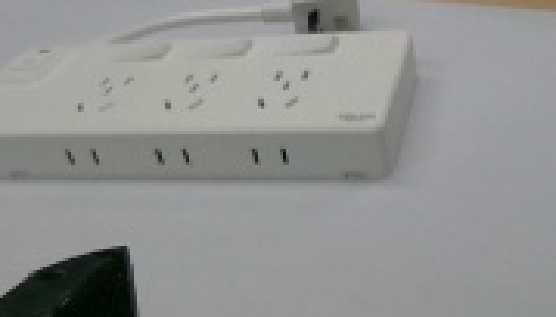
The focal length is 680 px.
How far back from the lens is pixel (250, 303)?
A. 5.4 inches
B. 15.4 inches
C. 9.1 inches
C. 9.1 inches

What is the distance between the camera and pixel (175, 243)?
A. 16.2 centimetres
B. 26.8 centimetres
B. 26.8 centimetres

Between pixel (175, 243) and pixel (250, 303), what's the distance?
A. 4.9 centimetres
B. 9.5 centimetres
A. 4.9 centimetres

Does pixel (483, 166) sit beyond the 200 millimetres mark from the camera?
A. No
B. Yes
B. Yes

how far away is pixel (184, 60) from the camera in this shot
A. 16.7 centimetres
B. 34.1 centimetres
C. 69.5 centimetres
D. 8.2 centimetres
B. 34.1 centimetres

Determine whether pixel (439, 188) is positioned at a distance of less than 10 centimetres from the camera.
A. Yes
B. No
B. No

